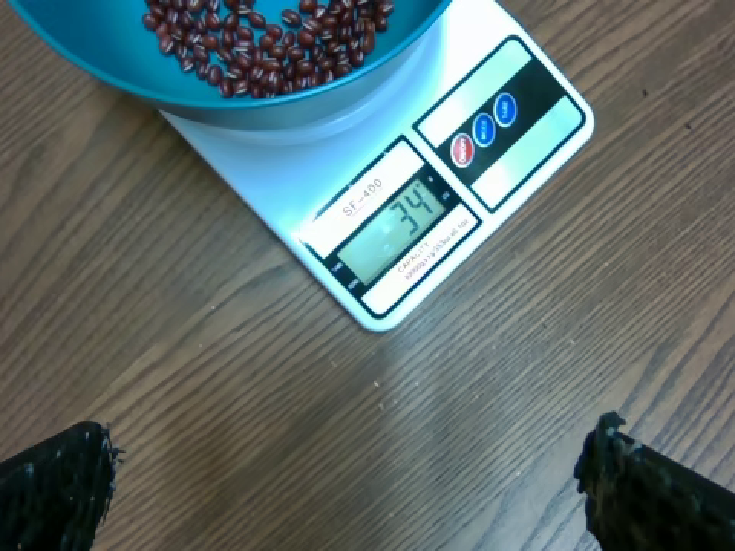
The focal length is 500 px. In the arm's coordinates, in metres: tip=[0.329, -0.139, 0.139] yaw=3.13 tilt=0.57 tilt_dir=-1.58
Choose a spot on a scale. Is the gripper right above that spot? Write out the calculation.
Scale: at (385, 185)
Spot straight below the gripper: (353, 381)
Gap right in the picture ≈ 0.013 m
Gap up in the picture ≈ 0.090 m
Picture right, in the arm's axes = (cos(yaw), sin(yaw)) = (cos(3.13), sin(3.13)) = (-1.000, 0.012)
Picture up, in the arm's axes = (-sin(yaw), cos(yaw)) = (-0.012, -1.000)
Move = gap right × picture right + gap up × picture up = 0.013 × (-1.000, 0.012) + 0.090 × (-0.012, -1.000) = (-0.014, -0.090) m
Target = tip + move = (0.329, -0.139) + (-0.014, -0.090) = (0.315, -0.229) m
Length of the move = √((-0.014)² + (-0.090)²) = 0.091 m
Lined up (within 0.02 m)? 0.091 ≥ 0.02, so no
